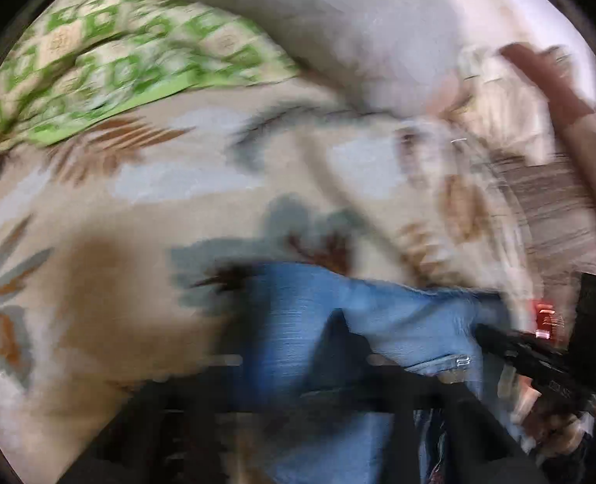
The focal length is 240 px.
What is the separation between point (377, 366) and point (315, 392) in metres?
0.026

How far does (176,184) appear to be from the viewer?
0.508 ft

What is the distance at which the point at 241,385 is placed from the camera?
79 millimetres

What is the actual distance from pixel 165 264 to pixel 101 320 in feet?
0.183

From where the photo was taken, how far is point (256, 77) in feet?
0.786

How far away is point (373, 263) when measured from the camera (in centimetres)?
19.0

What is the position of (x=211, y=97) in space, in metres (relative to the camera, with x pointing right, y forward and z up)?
(-0.092, 0.208, 0.155)

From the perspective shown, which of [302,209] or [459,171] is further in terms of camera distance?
[459,171]

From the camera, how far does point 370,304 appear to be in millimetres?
111

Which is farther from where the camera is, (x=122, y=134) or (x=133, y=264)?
(x=122, y=134)

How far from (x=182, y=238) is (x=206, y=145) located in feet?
0.290

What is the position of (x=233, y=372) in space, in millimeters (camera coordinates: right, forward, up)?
(-26, 82, -52)

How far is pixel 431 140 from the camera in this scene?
0.359 metres

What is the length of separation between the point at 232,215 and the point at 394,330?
0.412ft

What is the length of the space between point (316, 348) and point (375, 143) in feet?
0.856

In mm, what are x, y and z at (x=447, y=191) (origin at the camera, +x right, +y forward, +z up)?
(223, 300, 78)

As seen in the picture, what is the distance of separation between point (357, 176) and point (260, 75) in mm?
177

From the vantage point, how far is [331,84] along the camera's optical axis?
283 millimetres

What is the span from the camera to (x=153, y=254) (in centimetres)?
12.9

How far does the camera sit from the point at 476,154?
18.53 inches

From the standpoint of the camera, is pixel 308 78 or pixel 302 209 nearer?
pixel 302 209

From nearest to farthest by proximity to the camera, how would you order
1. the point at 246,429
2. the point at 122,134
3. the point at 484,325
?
1. the point at 246,429
2. the point at 484,325
3. the point at 122,134

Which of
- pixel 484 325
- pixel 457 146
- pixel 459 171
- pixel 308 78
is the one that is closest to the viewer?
pixel 484 325
